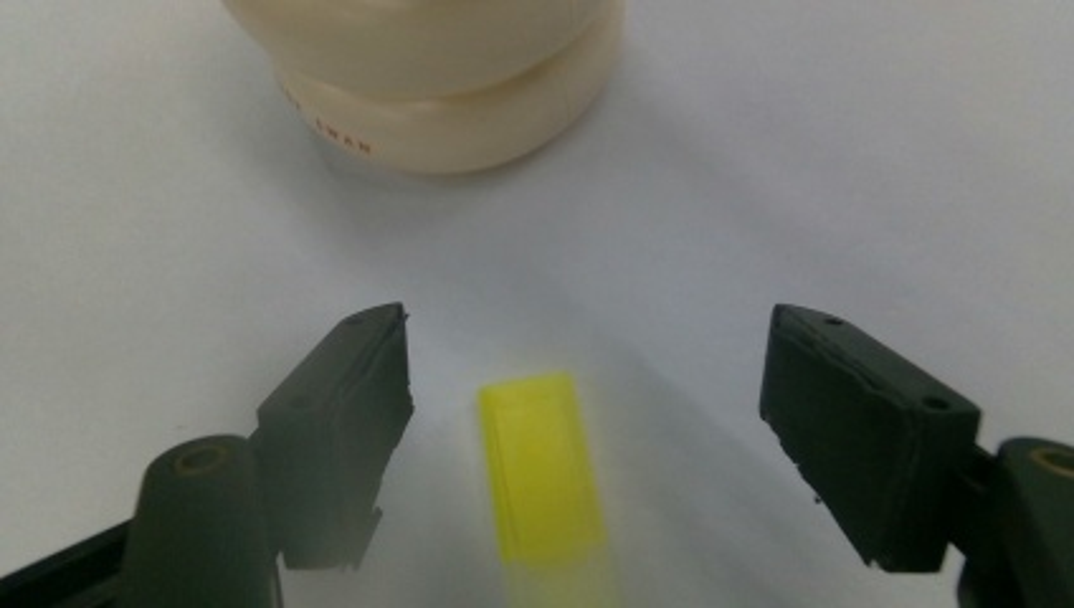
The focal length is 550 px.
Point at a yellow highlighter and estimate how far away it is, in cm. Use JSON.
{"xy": [550, 525], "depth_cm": 12.4}
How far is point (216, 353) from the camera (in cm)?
14.9
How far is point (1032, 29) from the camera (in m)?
0.173
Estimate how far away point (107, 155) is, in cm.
17.1
